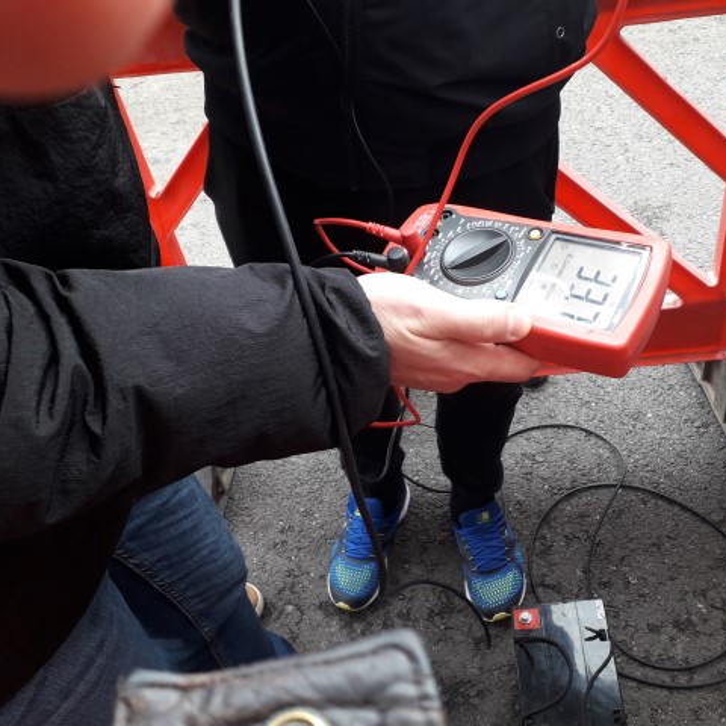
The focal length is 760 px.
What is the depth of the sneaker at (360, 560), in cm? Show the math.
Opposite edges: (405, 483), (362, 610)
Actual size parallel to the image plane ~ 26.3 cm
Size in pixels = sqrt((405 - 362)**2 + (610 - 483)**2) = 134 px
Depth = focal length * actual size / size in pixels = 760 * 26.3 / 134 = 149.2 cm
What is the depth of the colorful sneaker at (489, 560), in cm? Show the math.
Opposite edges: (482, 506), (504, 619)
Actual size parallel to the image plane ~ 22.2 cm
Size in pixels = sqrt((504 - 482)**2 + (619 - 506)**2) = 115 px
Depth = focal length * actual size / size in pixels = 760 * 22.2 / 115 = 146.7 cm
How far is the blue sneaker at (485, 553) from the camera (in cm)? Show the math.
Opposite edges: (482, 506), (504, 619)
Actual size parallel to the image plane ~ 22.2 cm
Size in pixels = sqrt((504 - 482)**2 + (619 - 506)**2) = 115 px
Depth = focal length * actual size / size in pixels = 760 * 22.2 / 115 = 146.7 cm
